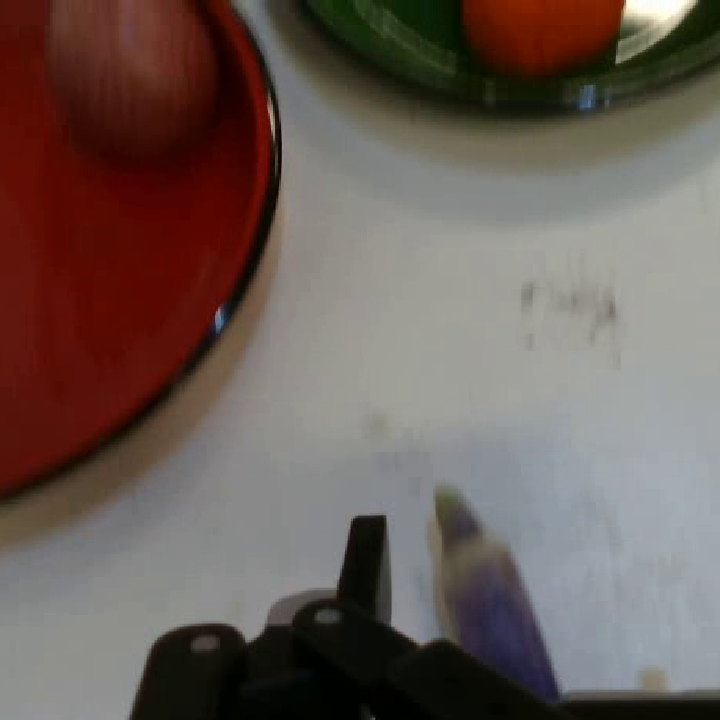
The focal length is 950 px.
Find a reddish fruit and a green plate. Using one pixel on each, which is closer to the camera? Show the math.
Reddish fruit: pixel (132, 63), depth ≈ 33.0 cm
Green plate: pixel (408, 38), depth ≈ 38.3 cm
Comparison: 33.0 < 38.3
Answer: reddish fruit
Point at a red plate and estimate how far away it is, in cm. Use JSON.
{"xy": [80, 278], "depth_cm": 35.8}
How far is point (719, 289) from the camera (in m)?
0.337
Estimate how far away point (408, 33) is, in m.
0.384
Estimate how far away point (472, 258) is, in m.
0.349
